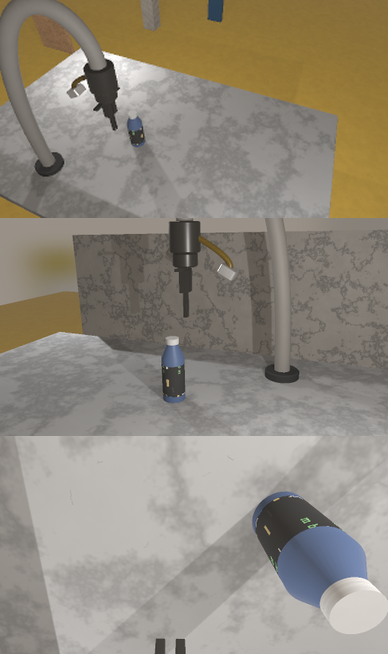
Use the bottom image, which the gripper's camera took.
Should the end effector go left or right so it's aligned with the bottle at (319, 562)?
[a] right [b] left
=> a
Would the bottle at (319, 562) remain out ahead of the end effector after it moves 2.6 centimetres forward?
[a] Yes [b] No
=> a
